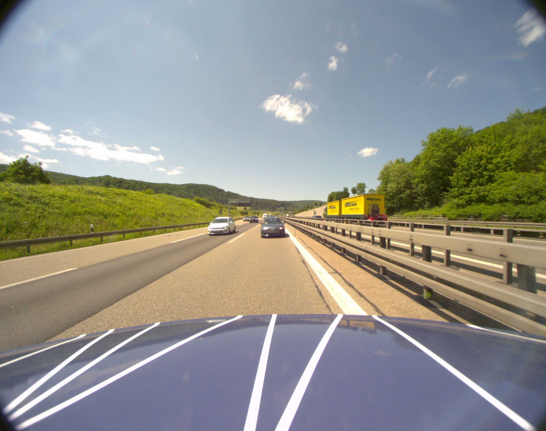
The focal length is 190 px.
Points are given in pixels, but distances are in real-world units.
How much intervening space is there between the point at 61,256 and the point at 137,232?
749 centimetres

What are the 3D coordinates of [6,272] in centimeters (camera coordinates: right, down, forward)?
(-939, 199, 691)

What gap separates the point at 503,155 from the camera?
21459 millimetres

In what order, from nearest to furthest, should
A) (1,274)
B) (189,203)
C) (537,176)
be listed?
(1,274)
(537,176)
(189,203)

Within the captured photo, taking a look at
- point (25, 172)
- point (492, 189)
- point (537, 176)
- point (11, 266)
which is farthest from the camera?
point (25, 172)

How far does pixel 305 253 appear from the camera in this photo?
8328 millimetres

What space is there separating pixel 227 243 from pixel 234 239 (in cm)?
214

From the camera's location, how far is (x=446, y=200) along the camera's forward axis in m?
27.4

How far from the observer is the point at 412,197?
107 ft

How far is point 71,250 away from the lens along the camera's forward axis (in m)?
11.3

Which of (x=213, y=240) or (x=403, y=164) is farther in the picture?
(x=403, y=164)

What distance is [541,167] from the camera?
16853 mm

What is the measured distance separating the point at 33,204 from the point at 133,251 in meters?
12.3

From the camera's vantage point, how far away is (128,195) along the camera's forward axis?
95.0 feet

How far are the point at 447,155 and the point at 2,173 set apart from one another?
58.8 metres

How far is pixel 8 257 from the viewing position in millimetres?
8983

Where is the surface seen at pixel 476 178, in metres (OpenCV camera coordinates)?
(24.07, -4.34, 22.95)

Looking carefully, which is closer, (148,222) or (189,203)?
(148,222)

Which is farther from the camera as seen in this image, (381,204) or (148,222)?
(148,222)

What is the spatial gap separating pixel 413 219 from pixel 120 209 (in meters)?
40.6

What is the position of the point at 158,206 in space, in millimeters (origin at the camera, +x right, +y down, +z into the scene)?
(-18208, -1446, 30986)

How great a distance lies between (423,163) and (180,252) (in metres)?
42.7

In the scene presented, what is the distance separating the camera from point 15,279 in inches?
232
